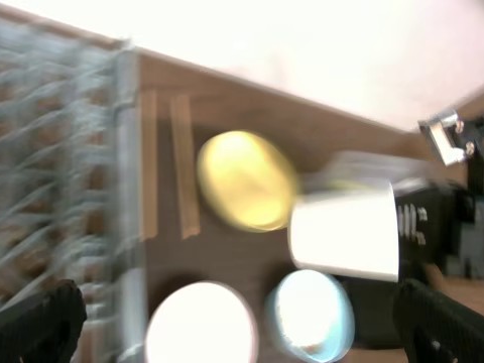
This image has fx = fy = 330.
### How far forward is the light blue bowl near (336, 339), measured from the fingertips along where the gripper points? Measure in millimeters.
249

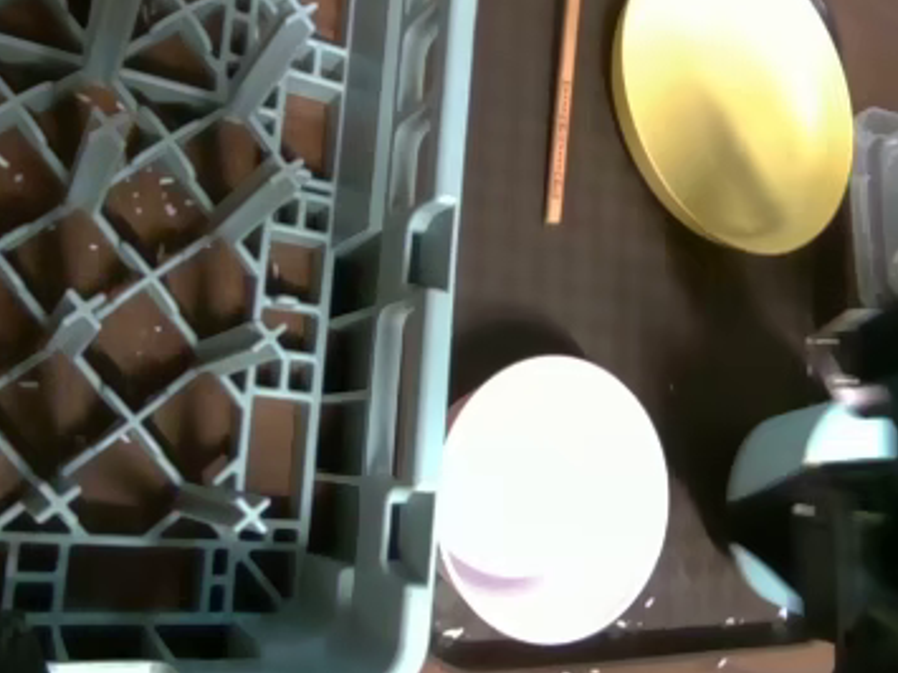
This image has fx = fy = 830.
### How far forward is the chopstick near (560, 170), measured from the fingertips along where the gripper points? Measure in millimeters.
344

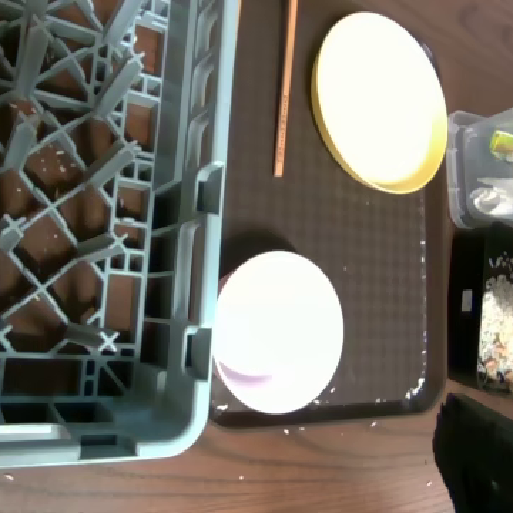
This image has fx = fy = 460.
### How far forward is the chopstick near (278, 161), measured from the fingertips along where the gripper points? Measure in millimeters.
336

